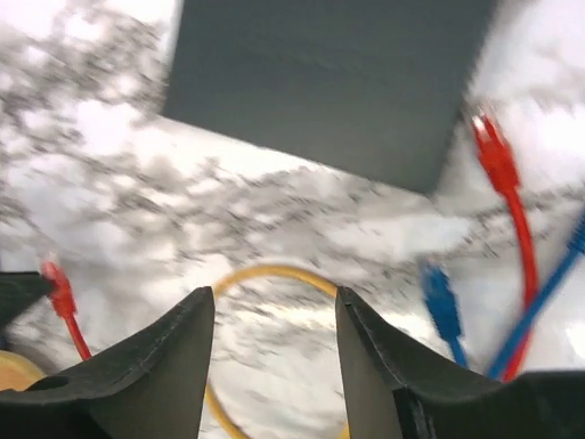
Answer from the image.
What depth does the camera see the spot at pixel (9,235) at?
Around 37.3 cm.

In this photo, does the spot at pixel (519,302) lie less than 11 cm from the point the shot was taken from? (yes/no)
no

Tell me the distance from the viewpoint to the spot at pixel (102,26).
Its depth is about 30.5 cm.

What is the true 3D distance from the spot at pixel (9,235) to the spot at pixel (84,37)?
It's about 17.9 cm.

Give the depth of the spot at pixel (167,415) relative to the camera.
Somewhere near 9.1 cm.

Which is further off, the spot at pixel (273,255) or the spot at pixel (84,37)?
Probably the spot at pixel (84,37).

